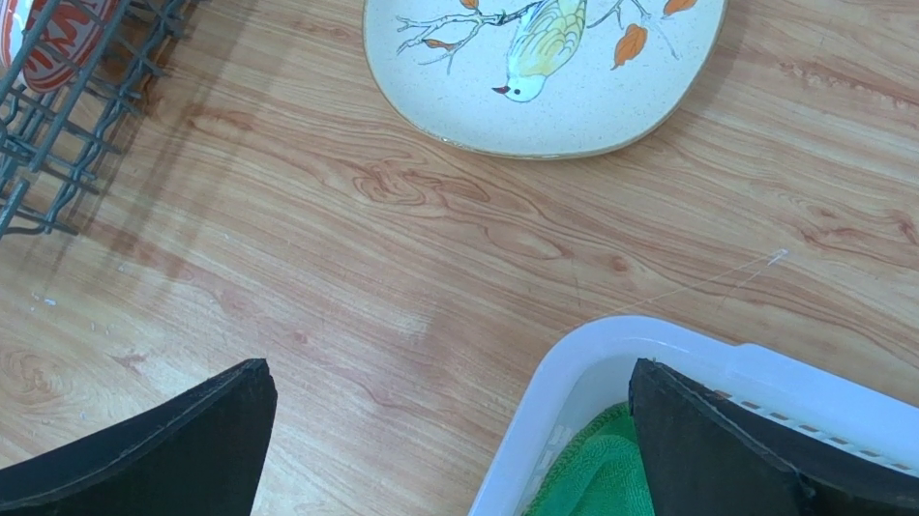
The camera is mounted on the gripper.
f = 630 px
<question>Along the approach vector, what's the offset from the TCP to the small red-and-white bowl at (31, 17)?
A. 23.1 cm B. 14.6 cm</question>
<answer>A</answer>
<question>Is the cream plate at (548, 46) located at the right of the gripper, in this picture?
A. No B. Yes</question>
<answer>B</answer>
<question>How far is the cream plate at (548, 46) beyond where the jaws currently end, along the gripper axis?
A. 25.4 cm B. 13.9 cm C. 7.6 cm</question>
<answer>A</answer>
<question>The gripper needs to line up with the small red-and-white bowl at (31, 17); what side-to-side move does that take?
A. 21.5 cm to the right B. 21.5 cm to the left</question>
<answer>B</answer>
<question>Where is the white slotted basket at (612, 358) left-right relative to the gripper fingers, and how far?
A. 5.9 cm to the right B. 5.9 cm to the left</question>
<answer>A</answer>
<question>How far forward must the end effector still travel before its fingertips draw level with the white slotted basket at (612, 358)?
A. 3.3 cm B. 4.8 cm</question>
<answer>B</answer>
